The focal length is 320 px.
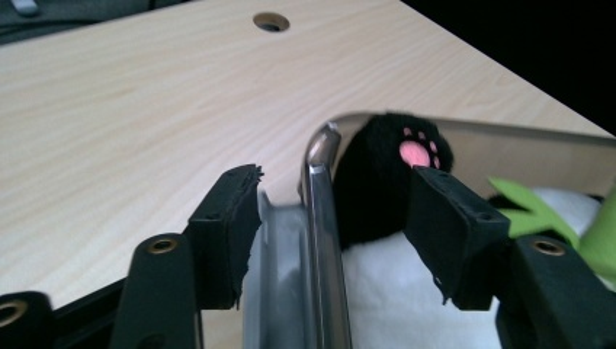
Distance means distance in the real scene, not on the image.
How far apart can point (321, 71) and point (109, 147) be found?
24.0 cm

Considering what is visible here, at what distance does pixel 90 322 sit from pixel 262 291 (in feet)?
0.205

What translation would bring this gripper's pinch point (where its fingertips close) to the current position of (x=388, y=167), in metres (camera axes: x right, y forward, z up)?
(0.022, 0.009, 0.010)

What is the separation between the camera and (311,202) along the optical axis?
0.405 feet

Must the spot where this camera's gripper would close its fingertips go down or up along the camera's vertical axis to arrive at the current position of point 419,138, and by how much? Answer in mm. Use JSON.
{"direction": "up", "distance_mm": 23}

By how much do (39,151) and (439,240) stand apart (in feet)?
1.000

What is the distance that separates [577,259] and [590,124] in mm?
503

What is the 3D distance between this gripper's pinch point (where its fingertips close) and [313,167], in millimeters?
22

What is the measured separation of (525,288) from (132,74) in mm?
363

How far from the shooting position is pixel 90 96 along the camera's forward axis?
295 mm

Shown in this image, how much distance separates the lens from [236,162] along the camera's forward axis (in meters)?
0.283

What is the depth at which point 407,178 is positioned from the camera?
4.78 inches

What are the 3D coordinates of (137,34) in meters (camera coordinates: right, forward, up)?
(-0.196, 0.359, 0.161)

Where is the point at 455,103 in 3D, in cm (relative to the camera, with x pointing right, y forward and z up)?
(18.6, 39.6, 8.9)

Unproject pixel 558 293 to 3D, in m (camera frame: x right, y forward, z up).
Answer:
(0.044, 0.054, -0.021)

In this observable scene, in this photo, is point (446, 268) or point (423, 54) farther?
point (423, 54)

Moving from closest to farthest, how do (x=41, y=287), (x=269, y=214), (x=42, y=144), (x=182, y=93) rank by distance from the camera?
(x=269, y=214)
(x=41, y=287)
(x=42, y=144)
(x=182, y=93)

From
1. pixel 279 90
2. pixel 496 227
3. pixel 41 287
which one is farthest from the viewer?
pixel 279 90

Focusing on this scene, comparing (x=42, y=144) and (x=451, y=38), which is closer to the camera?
(x=42, y=144)

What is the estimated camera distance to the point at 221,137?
0.295m

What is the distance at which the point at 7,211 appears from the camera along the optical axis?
0.728 ft

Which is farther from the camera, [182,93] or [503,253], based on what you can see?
[182,93]

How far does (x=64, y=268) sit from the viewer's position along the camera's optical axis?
0.208m

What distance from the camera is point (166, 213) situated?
24.3 cm

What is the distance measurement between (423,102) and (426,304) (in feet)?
1.019

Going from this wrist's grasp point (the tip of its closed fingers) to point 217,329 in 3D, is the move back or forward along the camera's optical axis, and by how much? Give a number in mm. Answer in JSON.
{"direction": "forward", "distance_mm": 91}

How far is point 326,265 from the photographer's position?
111 millimetres
